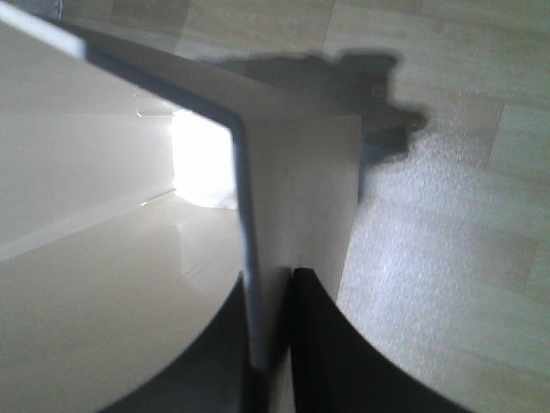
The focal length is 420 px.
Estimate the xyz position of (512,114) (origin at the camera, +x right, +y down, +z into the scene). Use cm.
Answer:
(38.9, -13.0, 71.4)

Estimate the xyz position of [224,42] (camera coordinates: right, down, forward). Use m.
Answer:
(-0.112, -0.316, 0.901)

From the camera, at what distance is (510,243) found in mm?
809

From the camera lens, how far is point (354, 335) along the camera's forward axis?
0.082m

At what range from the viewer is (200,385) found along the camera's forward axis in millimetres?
64

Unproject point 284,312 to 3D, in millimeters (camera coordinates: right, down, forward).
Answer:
(1, 28, 100)

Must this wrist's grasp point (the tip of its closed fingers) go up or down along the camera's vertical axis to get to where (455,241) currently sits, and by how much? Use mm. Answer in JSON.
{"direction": "down", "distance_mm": 51}

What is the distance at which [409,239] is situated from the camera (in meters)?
0.699

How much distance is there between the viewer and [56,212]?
386 mm

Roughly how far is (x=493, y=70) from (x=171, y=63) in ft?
2.327

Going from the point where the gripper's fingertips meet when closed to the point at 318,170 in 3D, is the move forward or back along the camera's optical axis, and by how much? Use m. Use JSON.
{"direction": "forward", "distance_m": 0.024}

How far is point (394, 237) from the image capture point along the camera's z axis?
2.312 ft

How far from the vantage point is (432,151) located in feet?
2.222

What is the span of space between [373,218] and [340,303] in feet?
0.765

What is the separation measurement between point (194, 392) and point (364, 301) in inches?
41.16

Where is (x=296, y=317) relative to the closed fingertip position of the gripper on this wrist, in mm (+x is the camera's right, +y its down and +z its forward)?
(4, -4, -32)

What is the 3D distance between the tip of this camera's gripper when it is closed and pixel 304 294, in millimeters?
23

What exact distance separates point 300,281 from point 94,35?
71mm

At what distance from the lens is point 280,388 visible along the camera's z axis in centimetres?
10.6

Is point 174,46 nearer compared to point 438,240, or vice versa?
point 438,240

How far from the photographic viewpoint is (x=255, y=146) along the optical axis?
76 millimetres

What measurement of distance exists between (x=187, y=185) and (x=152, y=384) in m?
0.550

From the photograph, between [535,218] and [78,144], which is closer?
[78,144]

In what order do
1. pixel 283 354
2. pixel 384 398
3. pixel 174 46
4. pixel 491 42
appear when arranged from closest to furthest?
pixel 384 398 → pixel 283 354 → pixel 491 42 → pixel 174 46

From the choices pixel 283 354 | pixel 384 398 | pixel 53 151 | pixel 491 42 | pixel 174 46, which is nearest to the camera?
pixel 384 398

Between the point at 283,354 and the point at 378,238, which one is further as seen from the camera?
the point at 378,238

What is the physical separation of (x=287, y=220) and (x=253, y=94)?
3.8cm
